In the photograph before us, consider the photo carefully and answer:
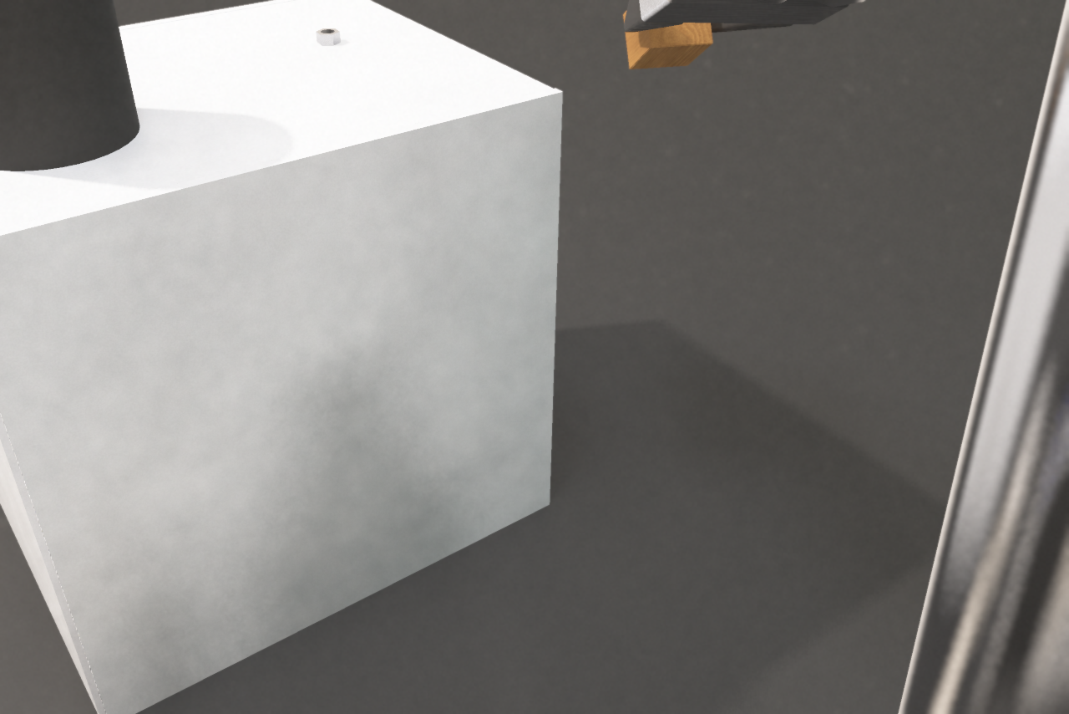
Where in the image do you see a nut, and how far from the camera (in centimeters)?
[328,37], 62.9 centimeters

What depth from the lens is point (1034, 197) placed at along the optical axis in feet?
0.792

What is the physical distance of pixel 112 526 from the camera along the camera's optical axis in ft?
1.726

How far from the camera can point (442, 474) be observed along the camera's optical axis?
66.1 cm

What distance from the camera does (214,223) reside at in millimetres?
481

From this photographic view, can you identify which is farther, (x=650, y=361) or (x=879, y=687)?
(x=650, y=361)

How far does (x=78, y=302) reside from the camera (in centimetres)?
45.9

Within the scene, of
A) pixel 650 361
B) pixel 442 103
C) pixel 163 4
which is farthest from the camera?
pixel 163 4

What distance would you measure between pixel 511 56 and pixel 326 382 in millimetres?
1099

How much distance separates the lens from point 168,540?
55.2 centimetres

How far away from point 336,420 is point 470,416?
0.323 feet

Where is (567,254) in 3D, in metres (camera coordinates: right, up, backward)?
(0.034, 0.105, -1.055)

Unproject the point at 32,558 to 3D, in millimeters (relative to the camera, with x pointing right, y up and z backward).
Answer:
(-294, -118, -604)

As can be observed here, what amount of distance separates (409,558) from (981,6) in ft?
5.309

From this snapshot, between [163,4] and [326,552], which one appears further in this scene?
[163,4]

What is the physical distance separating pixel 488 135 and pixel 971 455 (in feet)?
1.130

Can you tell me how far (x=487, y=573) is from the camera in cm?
69.1

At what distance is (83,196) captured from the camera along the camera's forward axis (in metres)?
0.457
